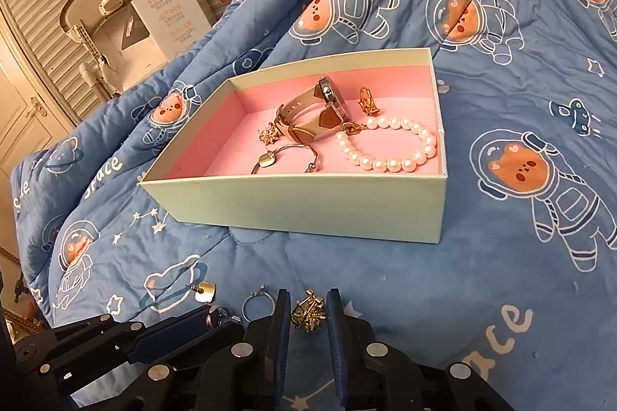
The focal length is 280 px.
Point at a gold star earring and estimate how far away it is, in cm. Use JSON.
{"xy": [308, 315], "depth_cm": 12.8}
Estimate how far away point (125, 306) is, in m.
0.173
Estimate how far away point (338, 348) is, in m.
0.082
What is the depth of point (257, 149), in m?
0.234
